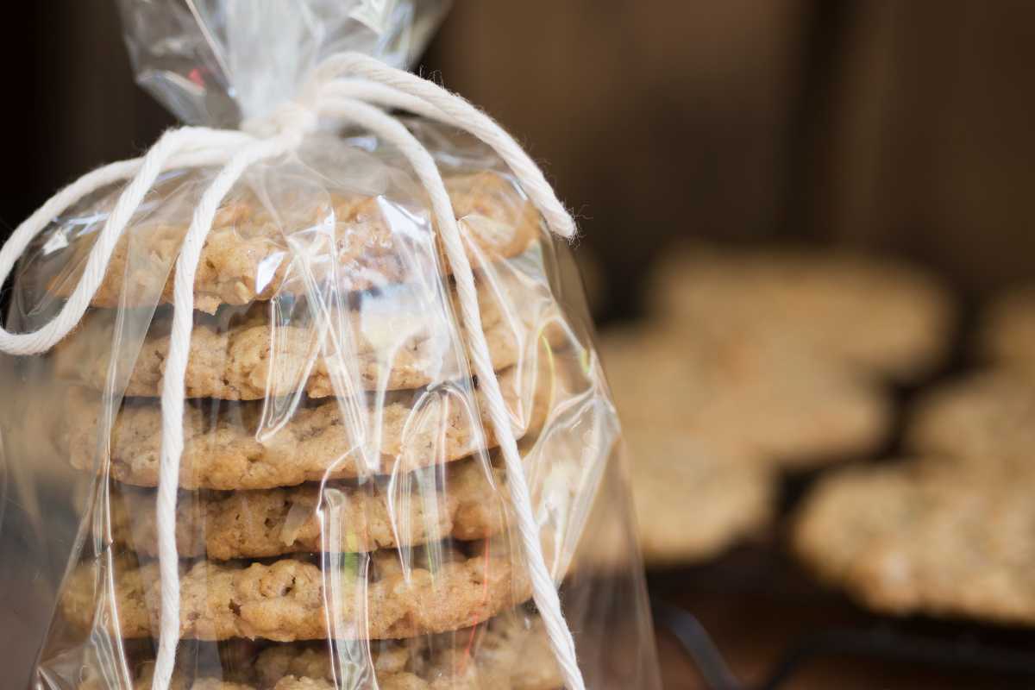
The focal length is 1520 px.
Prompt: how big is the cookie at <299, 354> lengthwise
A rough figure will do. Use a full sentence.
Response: The actual length of the cookie at <299, 354> is close to 73 millimeters.

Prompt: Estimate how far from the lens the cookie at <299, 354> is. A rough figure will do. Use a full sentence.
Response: The cookie at <299, 354> is at a depth of 217 millimeters.

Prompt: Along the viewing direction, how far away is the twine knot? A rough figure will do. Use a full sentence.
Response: The depth of the twine knot is 237 millimeters.

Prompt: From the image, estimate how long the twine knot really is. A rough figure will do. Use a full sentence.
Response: Based on the photo, the length of the twine knot is estimated at 12 millimeters.

